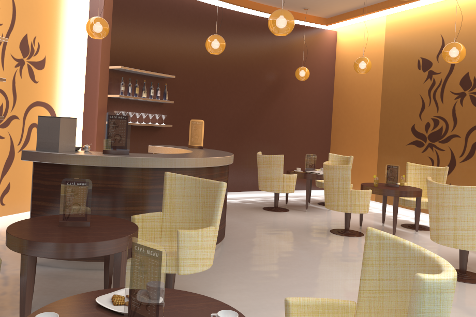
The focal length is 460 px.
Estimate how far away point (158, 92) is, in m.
7.920
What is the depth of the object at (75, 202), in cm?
321.4
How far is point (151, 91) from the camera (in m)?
7.793
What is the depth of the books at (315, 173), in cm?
838.9
